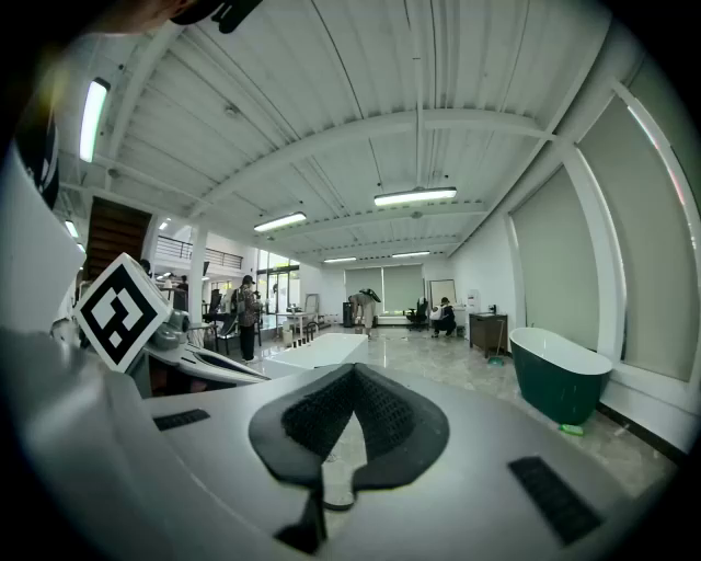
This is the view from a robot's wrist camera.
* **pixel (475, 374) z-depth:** 1.9m
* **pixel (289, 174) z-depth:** 2.1m
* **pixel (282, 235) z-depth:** 3.9m
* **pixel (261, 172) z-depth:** 1.7m
